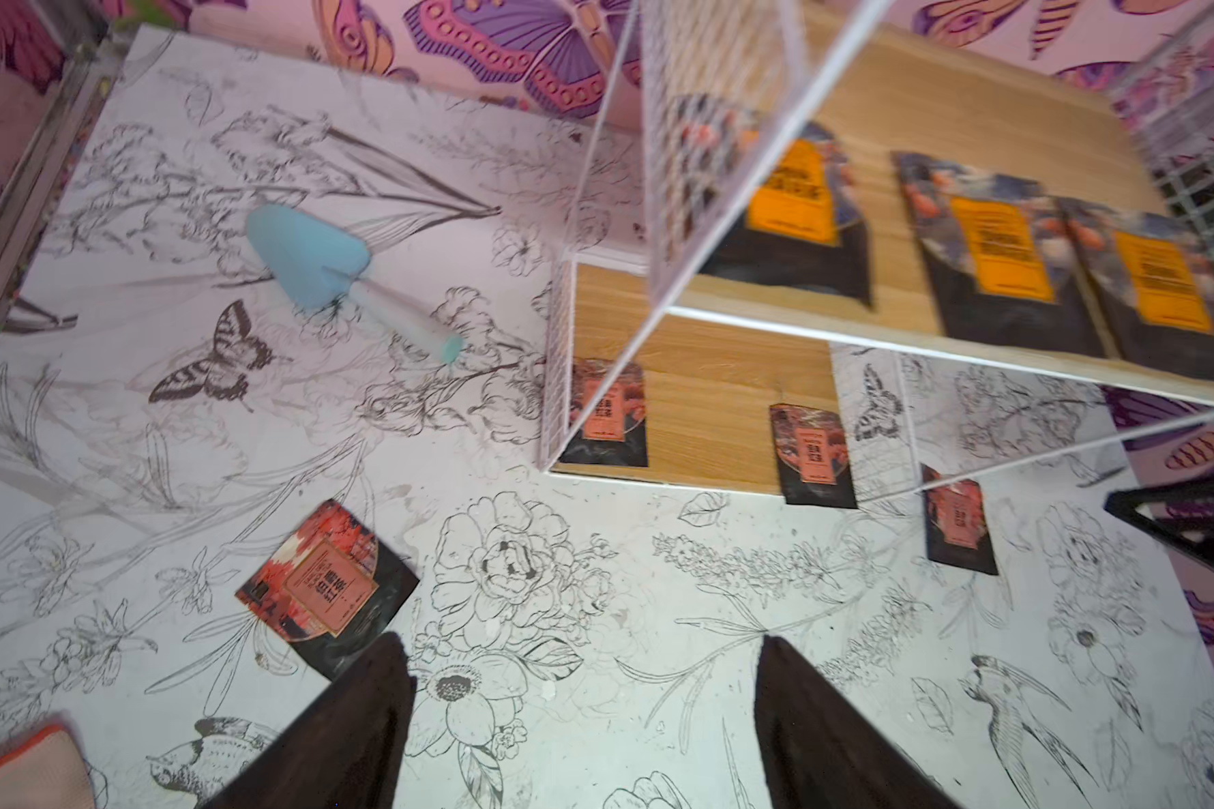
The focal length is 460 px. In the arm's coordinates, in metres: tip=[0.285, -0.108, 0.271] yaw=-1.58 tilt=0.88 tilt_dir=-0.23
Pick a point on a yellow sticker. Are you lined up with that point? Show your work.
Yellow sticker: pixel (1009, 265)
Where the gripper would land if it went straight down: (490, 617)
Gap right in the image ≈ 0.188 m
Gap up in the image ≈ 0.133 m
Image right, in the arm's axes = (cos(yaw), sin(yaw)) = (cos(-1.58), sin(-1.58)) = (-0.009, -1.000)
Image up, in the arm's axes = (-sin(yaw), cos(yaw)) = (1.000, -0.009)
Move = gap right × image right + gap up × image up = 0.188 × (-0.009, -1.000) + 0.133 × (1.000, -0.009) = (0.131, -0.189) m
Target = tip + move = (0.285, -0.108) + (0.131, -0.189) = (0.416, -0.297) m
Distance to move = √(0.131² + (-0.189)²) = 0.230 m
Lined up (within 0.02 m)? 0.230 ≥ 0.02, so no
